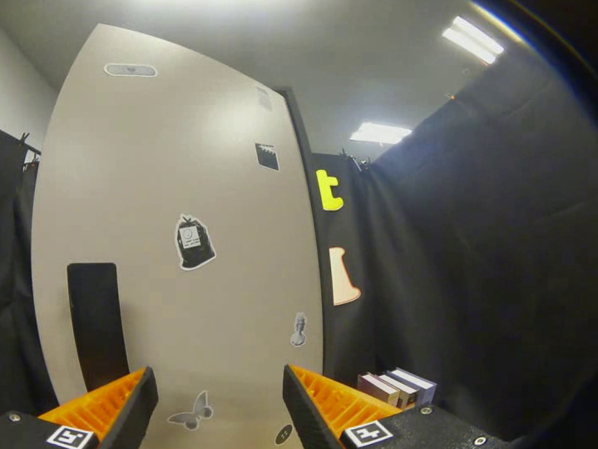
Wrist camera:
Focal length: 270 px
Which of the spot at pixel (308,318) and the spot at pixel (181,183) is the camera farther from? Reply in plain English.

That would be the spot at pixel (308,318).

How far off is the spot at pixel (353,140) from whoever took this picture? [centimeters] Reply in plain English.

Maybe 300.2 centimeters.

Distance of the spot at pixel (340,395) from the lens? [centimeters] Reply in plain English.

Roughly 9.9 centimeters from the viewpoint.

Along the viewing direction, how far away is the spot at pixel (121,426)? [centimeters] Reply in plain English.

About 5.6 centimeters.

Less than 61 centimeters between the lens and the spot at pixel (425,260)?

No

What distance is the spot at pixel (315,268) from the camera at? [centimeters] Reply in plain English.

That's 35.9 centimeters.

